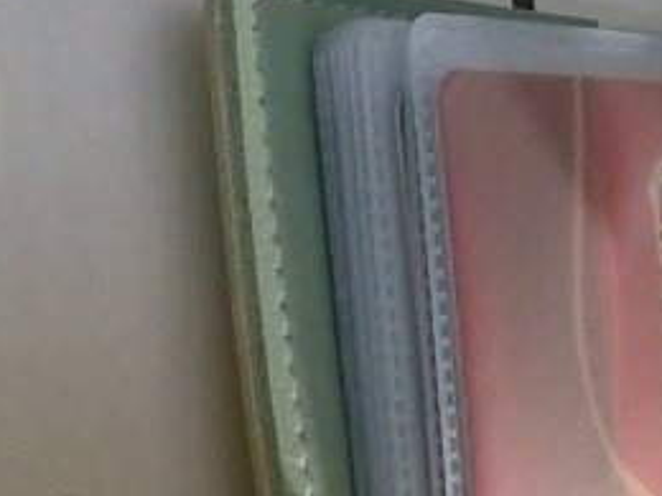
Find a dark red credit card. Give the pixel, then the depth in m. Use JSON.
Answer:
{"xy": [609, 387], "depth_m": 0.102}

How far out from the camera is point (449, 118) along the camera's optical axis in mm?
94

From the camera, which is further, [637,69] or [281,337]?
[637,69]

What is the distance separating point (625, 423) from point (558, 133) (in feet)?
0.100

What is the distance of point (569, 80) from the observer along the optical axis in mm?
103

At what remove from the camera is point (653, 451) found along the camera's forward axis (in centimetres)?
10.5

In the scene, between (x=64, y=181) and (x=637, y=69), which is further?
(x=637, y=69)

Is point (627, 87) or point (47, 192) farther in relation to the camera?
point (627, 87)

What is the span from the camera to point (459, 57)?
0.098m

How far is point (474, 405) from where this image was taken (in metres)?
0.092

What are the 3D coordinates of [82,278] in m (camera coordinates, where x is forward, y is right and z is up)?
(0.087, -0.021, -0.003)

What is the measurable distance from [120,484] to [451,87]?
4.7 cm

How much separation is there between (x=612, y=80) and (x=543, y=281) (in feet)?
0.080

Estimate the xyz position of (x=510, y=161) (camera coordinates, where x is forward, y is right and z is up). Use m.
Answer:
(0.097, 0.017, 0.008)

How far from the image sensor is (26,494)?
0.268ft

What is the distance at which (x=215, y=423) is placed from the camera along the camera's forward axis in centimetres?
9.3

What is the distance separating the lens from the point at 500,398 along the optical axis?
0.094 m
